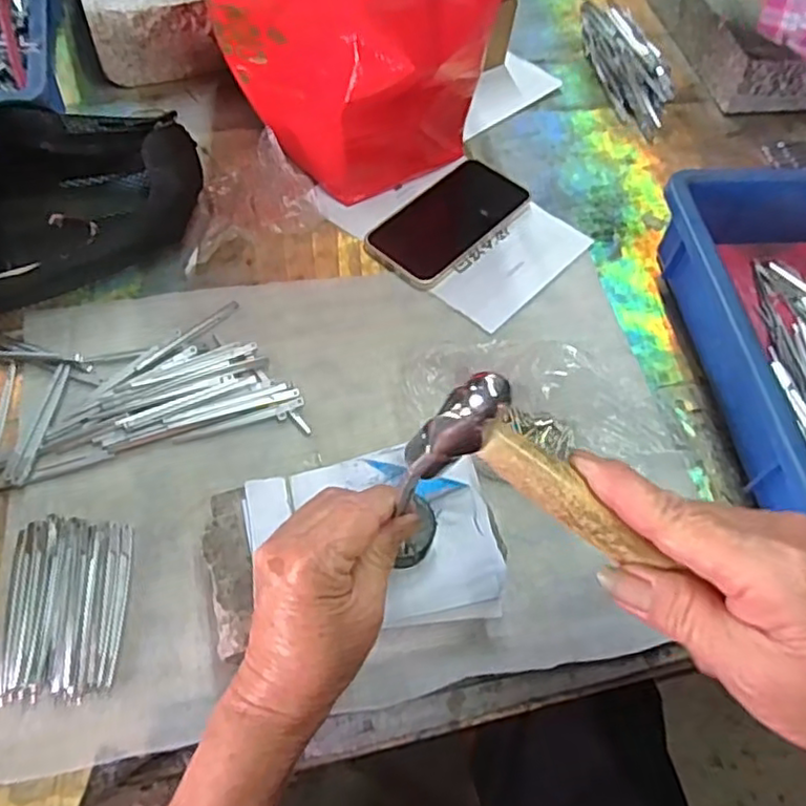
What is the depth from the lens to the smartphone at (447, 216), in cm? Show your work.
Edge pixels: (388, 269), (509, 179)
True size across the line of sight ≈ 13.0 cm
Apparent size = √((509 - 388)² + (269 - 179)²) = 151 px
Focal length ≈ 680 px
Depth = focal length · true size / apparent size = 680 · 13.0 / 151 = 58.5 cm
